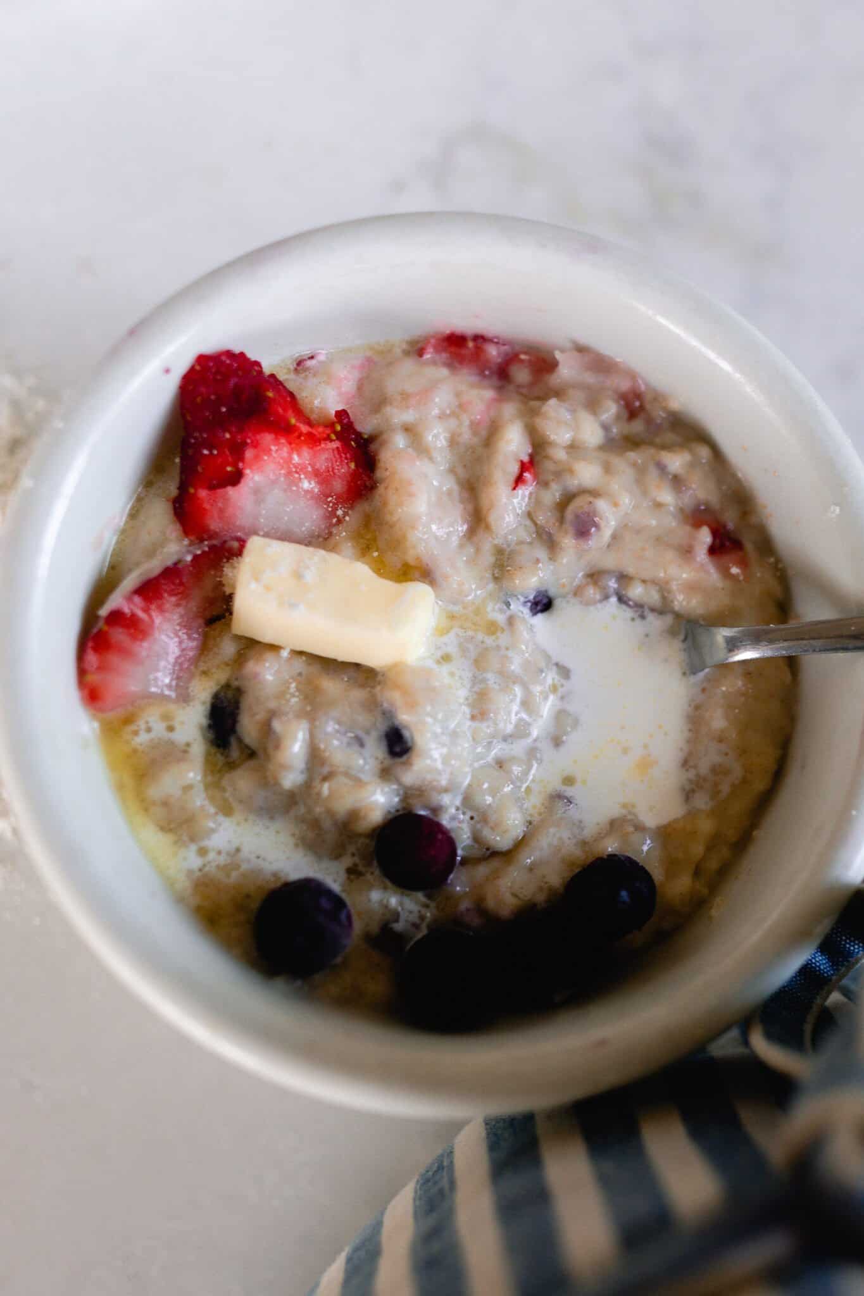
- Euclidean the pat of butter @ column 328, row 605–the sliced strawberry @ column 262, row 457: 1.0 inches.
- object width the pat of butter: 0.6 inches.
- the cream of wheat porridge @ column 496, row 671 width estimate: 4.1 inches.
